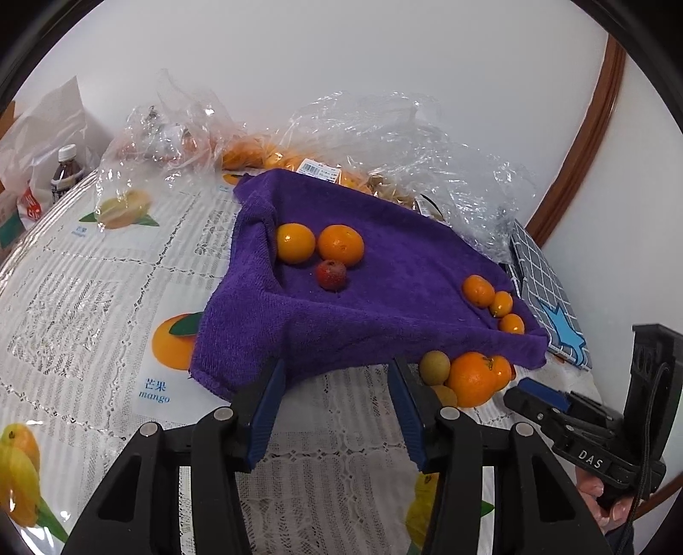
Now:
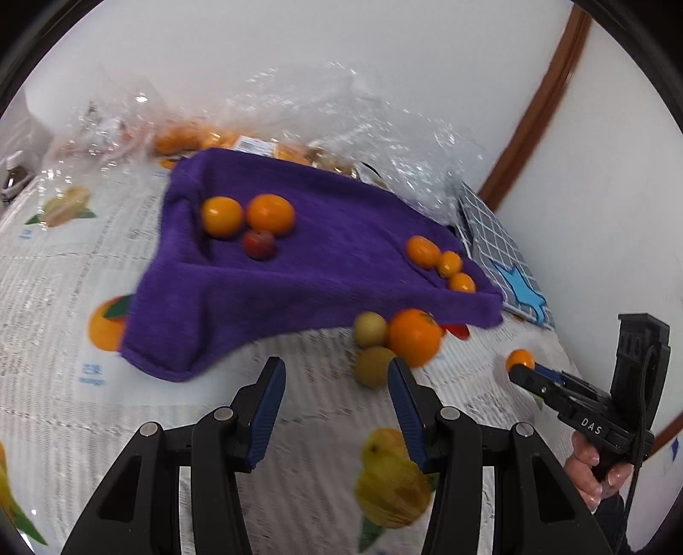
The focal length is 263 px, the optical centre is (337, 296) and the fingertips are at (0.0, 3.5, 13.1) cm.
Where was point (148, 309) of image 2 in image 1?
[221, 331]
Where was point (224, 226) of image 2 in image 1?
[297, 253]
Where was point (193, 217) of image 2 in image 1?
[268, 241]
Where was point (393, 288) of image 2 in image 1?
[453, 327]
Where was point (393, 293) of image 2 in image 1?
[457, 335]
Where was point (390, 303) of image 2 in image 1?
[452, 343]
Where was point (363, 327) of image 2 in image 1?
[430, 367]
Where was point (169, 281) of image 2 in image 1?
[247, 307]
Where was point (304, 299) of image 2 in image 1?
[376, 335]
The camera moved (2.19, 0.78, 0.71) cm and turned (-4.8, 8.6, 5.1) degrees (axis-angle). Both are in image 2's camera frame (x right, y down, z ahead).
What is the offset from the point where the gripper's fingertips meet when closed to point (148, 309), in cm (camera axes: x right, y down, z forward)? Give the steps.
In image 1: (221, 331)
Lens distortion: too large to triangulate
Estimated depth ≈ 11.1 cm
Right of the camera ≈ -9.9 cm
Down from the camera ≈ 0.6 cm
Offset = (right, down, depth) − fingertips = (-9.9, 0.6, 11.1) − (0.0, 3.5, 13.1) = (-9.9, -2.9, -2.0) cm
Between the fingers? no
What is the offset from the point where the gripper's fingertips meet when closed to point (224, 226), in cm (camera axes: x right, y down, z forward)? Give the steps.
In image 1: (297, 253)
Lens distortion: too large to triangulate
Estimated depth ≈ 17.9 cm
Right of the camera ≈ -8.5 cm
Down from the camera ≈ -5.3 cm
Offset = (right, down, depth) − fingertips = (-8.5, -5.3, 17.9) − (0.0, 3.5, 13.1) = (-8.5, -8.8, 4.8) cm
Between the fingers? no
